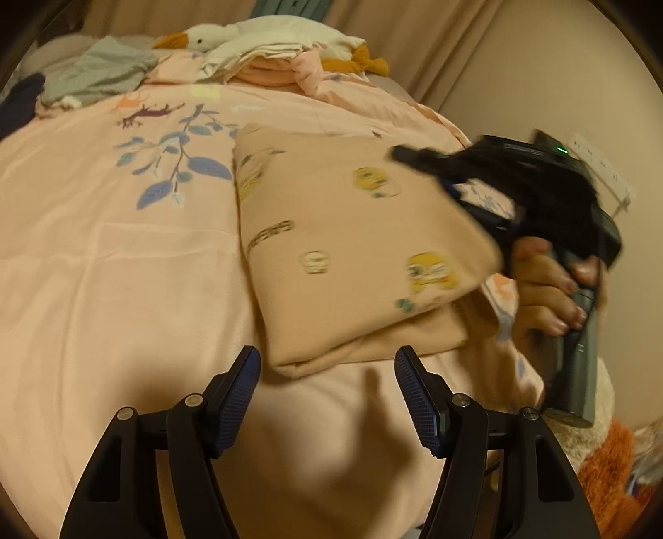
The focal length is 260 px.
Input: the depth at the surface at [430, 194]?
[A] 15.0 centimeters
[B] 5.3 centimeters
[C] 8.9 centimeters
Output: [A]
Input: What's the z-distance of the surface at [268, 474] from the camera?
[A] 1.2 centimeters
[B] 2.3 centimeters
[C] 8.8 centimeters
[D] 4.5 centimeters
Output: [C]
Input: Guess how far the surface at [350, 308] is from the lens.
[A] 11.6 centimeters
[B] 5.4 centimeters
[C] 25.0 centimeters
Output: [A]
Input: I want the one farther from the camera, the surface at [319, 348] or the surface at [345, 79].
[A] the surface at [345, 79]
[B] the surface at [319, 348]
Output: [A]
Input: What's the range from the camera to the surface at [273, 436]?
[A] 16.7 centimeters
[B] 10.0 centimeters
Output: [B]
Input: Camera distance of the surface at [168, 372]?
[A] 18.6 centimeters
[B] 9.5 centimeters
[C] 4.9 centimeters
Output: [B]
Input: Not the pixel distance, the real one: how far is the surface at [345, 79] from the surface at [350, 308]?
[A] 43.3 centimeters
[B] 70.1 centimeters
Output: [B]
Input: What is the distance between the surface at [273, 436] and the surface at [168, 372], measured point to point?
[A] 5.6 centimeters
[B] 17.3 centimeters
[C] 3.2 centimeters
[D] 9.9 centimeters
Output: [A]
